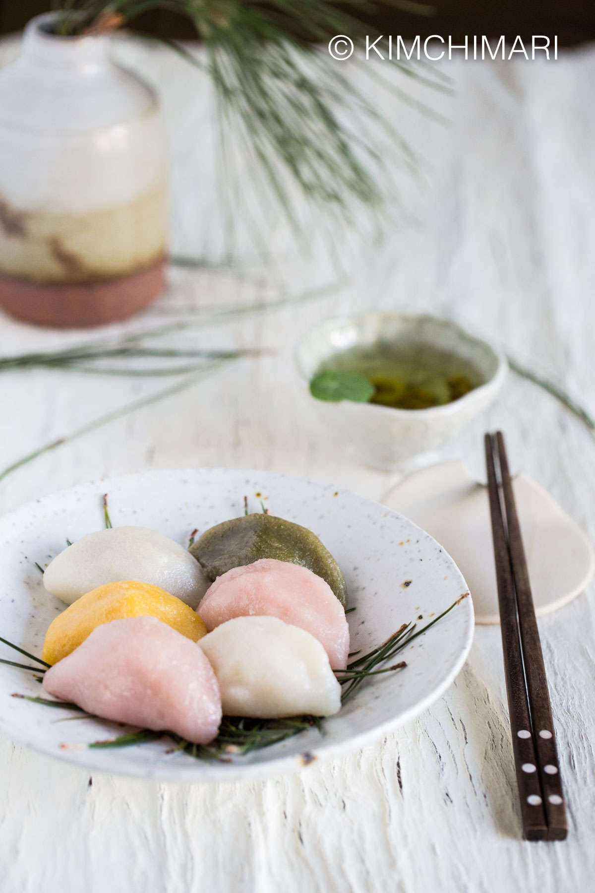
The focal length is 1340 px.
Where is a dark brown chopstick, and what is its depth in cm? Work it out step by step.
Location: (524, 664)
Edges: (493, 435), (546, 839)
Apparent size = sqrt((546 - 493)**2 + (839 - 435)**2) = 407 px
Real size ~ 14.8 cm
Distance from the camera = focal length * real size / apparent size = 1340 * 14.8 / 407 = 48.7 cm
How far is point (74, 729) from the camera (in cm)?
42.4
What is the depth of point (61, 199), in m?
0.704
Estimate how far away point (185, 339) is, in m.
0.792
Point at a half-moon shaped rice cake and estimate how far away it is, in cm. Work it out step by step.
Location: (142, 679)
Edges: (63, 658), (220, 701)
Apparent size = sqrt((220 - 63)**2 + (701 - 658)**2) = 163 px
Real size ~ 5.2 cm
Distance from the camera = focal length * real size / apparent size = 1340 * 5.2 / 163 = 42.7 cm
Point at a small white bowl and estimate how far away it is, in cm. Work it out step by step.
Location: (389, 422)
Edges: (301, 374), (496, 392)
Apparent size = sqrt((496 - 301)**2 + (392 - 374)**2) = 196 px
Real size ~ 9.4 cm
Distance from the camera = focal length * real size / apparent size = 1340 * 9.4 / 196 = 64.3 cm
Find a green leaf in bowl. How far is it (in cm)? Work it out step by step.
Location: (341, 387)
Edges: (310, 384), (375, 388)
Apparent size = sqrt((375 - 310)**2 + (388 - 384)**2) = 65 px
Real size ~ 3.1 cm
Distance from the camera = focal length * real size / apparent size = 1340 * 3.1 / 65 = 63.9 cm
